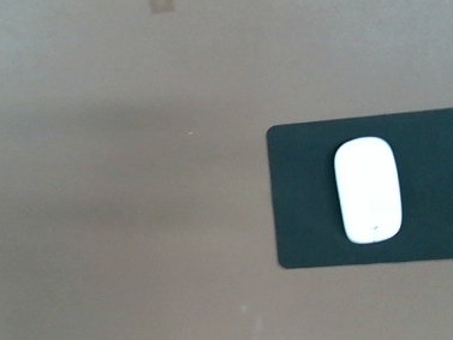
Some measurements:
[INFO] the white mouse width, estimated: 59mm
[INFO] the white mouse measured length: 114mm
